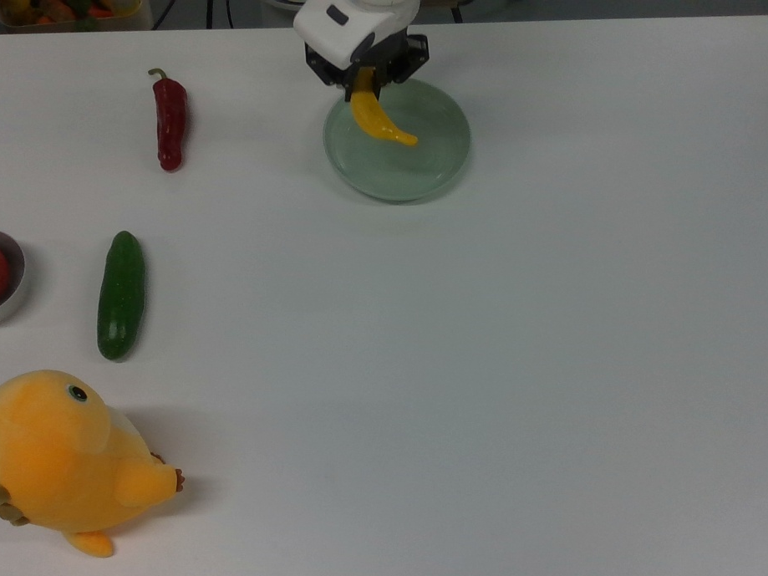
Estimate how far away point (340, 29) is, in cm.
67.4
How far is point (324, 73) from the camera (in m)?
0.824
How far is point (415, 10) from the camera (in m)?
0.704
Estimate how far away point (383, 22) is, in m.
0.677
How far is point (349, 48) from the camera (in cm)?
67.5
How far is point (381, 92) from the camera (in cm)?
88.4
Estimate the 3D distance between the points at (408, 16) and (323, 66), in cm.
14.2
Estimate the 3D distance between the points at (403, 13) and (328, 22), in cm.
7.1
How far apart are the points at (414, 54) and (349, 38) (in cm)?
15.8
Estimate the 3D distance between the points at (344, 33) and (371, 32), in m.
0.025
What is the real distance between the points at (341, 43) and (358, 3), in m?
0.038
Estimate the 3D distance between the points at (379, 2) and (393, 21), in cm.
2.7
